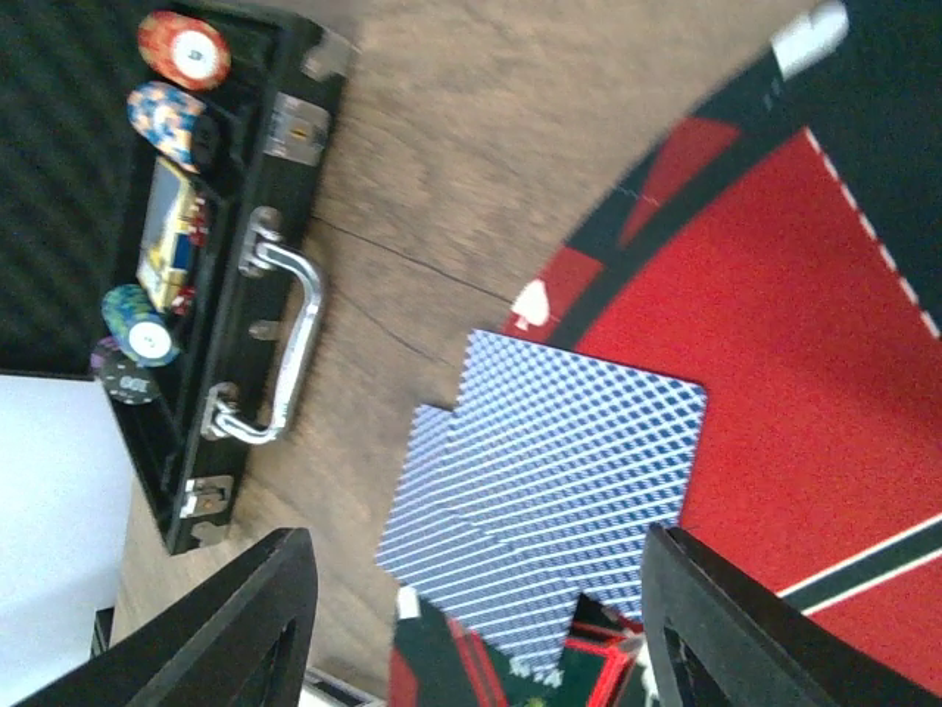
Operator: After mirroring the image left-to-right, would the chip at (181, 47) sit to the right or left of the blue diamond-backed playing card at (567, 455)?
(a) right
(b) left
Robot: a
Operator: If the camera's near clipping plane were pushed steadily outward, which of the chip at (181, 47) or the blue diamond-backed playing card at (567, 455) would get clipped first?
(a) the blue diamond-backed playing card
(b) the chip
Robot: a
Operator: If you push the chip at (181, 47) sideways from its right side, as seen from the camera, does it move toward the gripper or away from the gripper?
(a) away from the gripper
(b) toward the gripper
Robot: a
